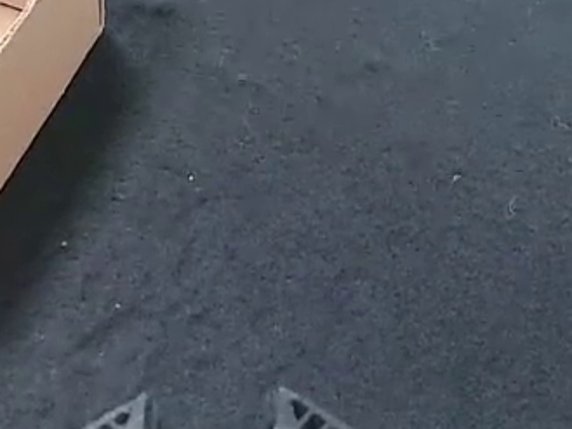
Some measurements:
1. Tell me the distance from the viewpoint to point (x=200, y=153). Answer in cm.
Approximately 31.2 centimetres.
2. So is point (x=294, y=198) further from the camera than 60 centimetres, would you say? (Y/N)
N.
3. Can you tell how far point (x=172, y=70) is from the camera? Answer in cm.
Approximately 33.6 centimetres.
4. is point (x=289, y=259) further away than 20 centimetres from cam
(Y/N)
Y.
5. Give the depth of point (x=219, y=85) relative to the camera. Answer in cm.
Approximately 33.5 centimetres.
